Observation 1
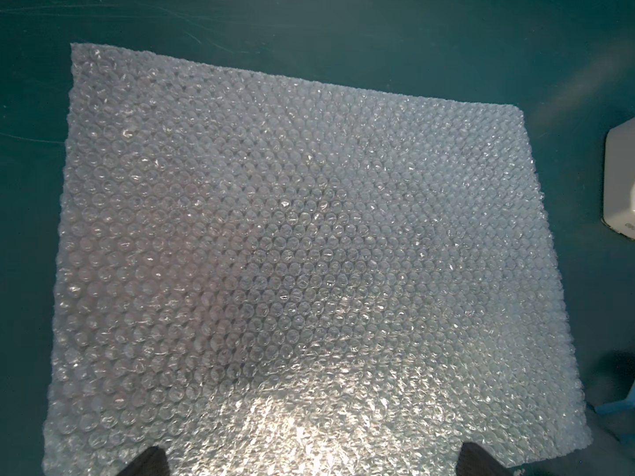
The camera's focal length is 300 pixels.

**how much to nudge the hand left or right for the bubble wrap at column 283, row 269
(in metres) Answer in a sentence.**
The horizontal offset in the image from the tool tip to the bubble wrap at column 283, row 269 is 0.021 m left.

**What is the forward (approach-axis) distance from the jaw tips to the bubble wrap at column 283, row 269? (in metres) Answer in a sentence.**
To be level with the bubble wrap at column 283, row 269, the gripper must still advance 0.125 m.

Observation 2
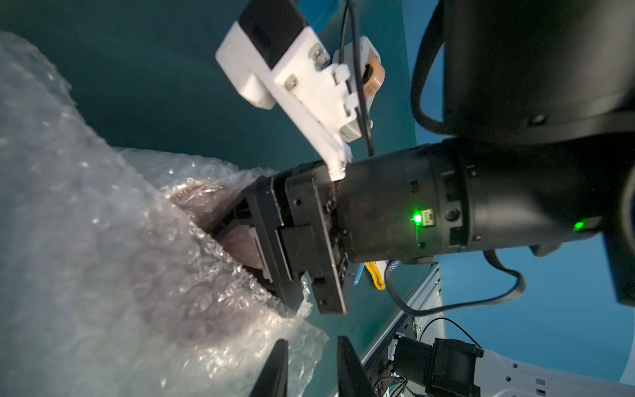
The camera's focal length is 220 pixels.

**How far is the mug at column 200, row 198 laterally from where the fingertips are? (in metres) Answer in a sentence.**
The lateral offset of the mug at column 200, row 198 from the gripper fingertips is 0.064 m left.

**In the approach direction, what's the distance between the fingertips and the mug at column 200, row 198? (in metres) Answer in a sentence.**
Along where the gripper points, the separation between its tips and the mug at column 200, row 198 is 0.051 m.

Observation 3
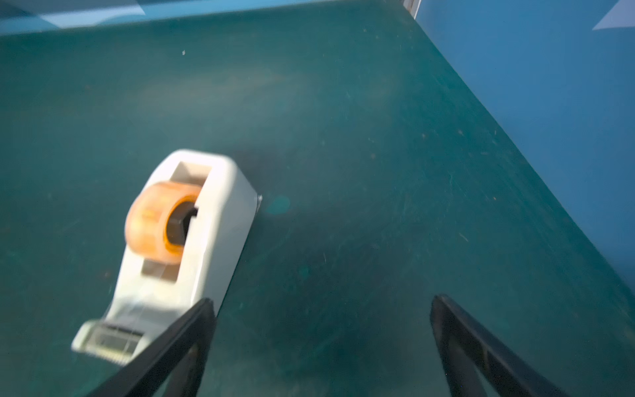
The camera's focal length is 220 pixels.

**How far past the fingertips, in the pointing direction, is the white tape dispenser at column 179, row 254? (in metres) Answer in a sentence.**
Depth-wise, along the approach, the white tape dispenser at column 179, row 254 lies in front of the fingers by 0.035 m.

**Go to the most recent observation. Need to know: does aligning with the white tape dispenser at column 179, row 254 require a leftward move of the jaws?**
Yes.

